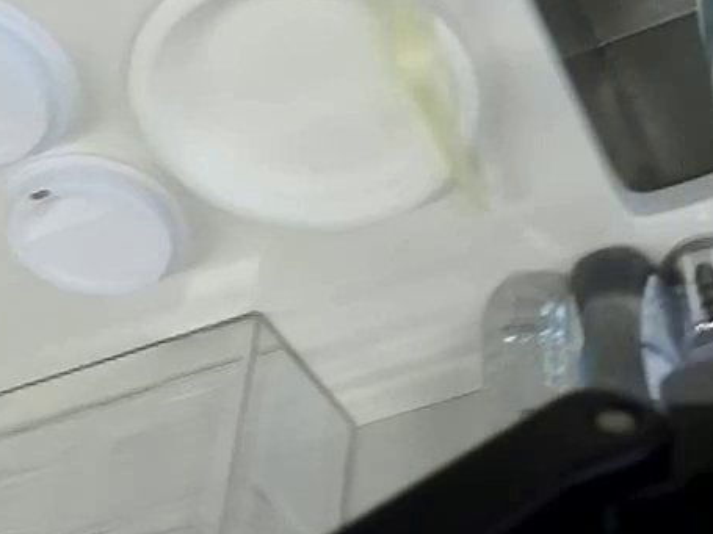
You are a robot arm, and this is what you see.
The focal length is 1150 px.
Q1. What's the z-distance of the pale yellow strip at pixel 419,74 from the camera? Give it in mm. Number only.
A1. 500

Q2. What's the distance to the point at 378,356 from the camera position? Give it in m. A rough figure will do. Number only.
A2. 0.67

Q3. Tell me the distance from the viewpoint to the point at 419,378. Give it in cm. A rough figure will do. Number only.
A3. 68

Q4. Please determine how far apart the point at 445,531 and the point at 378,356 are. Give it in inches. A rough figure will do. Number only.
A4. 22

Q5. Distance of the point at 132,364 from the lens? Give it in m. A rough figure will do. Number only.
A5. 0.67

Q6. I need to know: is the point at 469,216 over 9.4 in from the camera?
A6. yes

